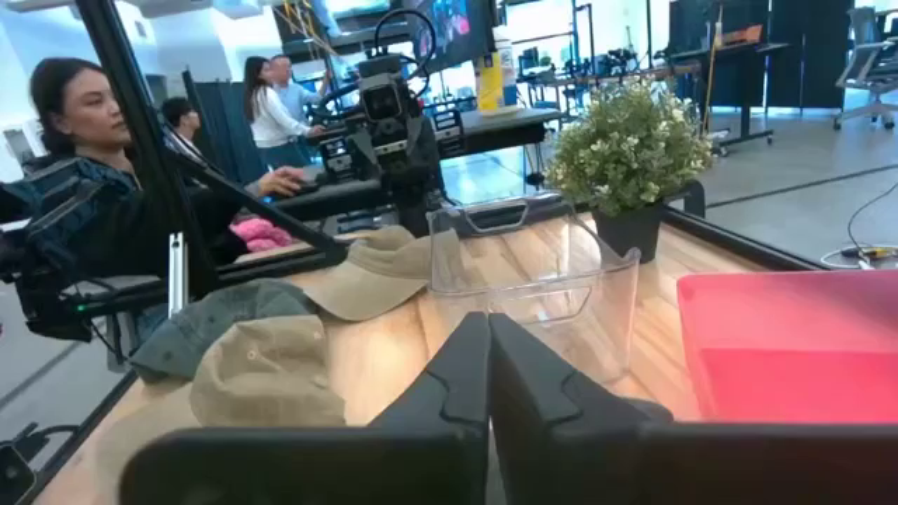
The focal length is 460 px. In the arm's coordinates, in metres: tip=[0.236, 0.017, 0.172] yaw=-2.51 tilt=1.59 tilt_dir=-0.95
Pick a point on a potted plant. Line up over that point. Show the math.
Potted plant: pixel (632, 146)
Spot straight below the gripper: below the image
Offset right in the image ~ 0.183 m
Offset up in the image ~ 0.393 m
Image right, in the arm's axes = (cos(yaw), sin(yaw)) = (cos(-2.51), sin(-2.51)) = (-0.807, -0.590)
Image up, in the arm's axes = (-sin(yaw), cos(yaw)) = (0.590, -0.807)
Move = offset right * image right + offset up * image up = 0.183 * (-0.807, -0.590) + 0.393 * (0.590, -0.807) = (0.084, -0.425) m
Goal = tip + move = (0.236, 0.017) + (0.084, -0.425) = (0.320, -0.408) m
Length of the move = sqrt(0.084**2 + (-0.425)**2) = 0.433 m
Already lined up (within 0.02 m)? 0.433 >= 0.02, so no
